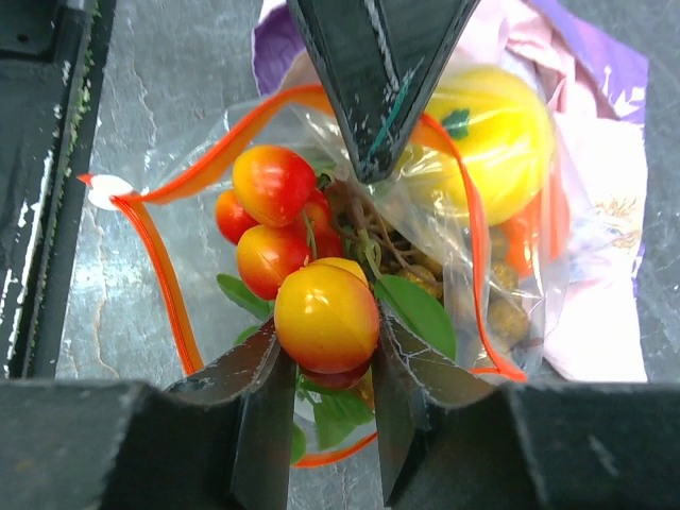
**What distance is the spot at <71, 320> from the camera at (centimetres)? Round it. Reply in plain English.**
The photo places the spot at <71, 320> at a depth of 23 centimetres.

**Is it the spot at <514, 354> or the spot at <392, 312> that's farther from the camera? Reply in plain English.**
Comparing the spot at <392, 312> and the spot at <514, 354>, the more distant object is the spot at <514, 354>.

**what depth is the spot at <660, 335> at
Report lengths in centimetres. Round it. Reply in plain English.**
By my estimate, the spot at <660, 335> is 34 centimetres from the camera.

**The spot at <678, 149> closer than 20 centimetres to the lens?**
no

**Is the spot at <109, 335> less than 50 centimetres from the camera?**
yes

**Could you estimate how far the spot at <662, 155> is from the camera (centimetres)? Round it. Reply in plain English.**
The depth at the spot at <662, 155> is 42 centimetres.

